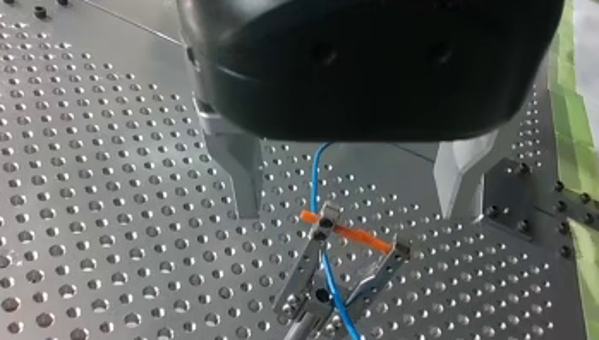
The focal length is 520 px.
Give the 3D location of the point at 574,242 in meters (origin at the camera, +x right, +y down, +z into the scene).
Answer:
(0.248, 0.066, 0.466)

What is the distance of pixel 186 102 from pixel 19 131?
4.92 inches

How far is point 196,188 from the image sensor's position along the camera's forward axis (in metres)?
0.381

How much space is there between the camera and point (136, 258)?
0.334m

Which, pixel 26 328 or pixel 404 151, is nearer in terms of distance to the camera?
pixel 26 328

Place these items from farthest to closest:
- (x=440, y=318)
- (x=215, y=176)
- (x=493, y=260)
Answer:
(x=493, y=260), (x=215, y=176), (x=440, y=318)

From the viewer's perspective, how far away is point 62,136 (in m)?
0.373

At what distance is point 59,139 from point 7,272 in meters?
0.108

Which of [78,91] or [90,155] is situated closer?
[90,155]

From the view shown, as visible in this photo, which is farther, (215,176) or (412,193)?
(412,193)

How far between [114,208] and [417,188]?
24.9cm

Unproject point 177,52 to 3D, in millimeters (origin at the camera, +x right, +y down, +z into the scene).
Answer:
(-110, -107, 480)

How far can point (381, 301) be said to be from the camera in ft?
1.174

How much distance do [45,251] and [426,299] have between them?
0.252 metres

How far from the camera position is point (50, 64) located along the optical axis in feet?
1.374

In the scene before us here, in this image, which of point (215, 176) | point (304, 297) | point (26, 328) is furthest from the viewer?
point (215, 176)

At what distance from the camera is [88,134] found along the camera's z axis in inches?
15.05

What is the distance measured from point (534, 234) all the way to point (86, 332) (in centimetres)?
36.8

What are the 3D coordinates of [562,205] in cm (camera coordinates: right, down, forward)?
(25.3, 3.4, 49.7)

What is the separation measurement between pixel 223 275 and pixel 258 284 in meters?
0.023

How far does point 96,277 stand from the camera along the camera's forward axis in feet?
1.015

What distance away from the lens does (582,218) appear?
19.40 inches

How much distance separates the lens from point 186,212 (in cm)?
36.0
